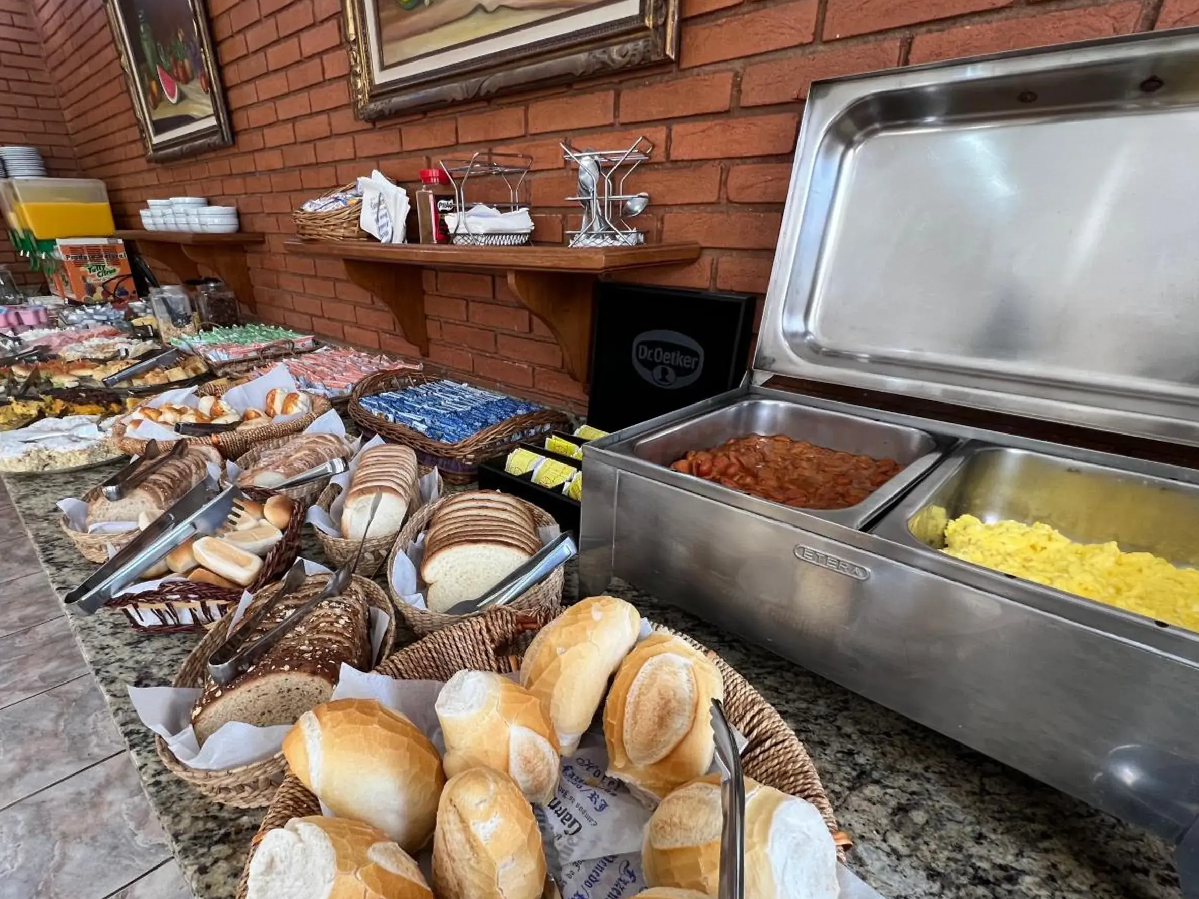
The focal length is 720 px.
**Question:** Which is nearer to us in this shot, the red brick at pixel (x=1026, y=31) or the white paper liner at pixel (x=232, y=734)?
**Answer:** The white paper liner

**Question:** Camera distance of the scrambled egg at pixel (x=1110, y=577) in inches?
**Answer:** Roughly 22.9 in

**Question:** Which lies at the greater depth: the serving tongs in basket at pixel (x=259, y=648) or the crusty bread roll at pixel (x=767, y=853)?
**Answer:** The serving tongs in basket

